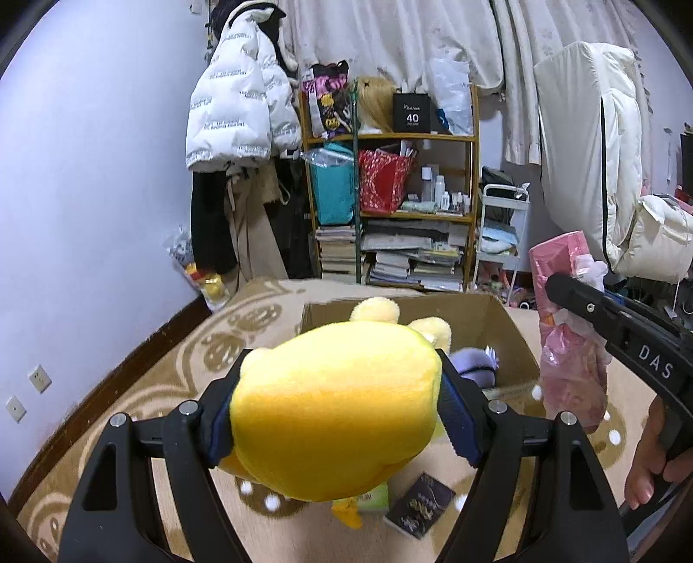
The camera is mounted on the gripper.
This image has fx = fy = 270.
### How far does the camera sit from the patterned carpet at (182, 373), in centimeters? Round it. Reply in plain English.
From where the picture was taken, the patterned carpet at (182, 373) is about 38 cm away.

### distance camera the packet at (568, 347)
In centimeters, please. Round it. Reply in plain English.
The z-distance from the camera to the packet at (568, 347) is 12 cm.

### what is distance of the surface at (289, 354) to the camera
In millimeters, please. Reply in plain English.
From the lens, the surface at (289, 354) is about 83 mm away.

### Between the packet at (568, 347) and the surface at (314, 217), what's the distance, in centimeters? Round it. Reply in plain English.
The segment joining the packet at (568, 347) and the surface at (314, 217) has a length of 106 cm.

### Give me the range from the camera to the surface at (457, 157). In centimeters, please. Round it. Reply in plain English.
Relative to the camera, the surface at (457, 157) sits at a depth of 106 cm.

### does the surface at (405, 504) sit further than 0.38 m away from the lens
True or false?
false

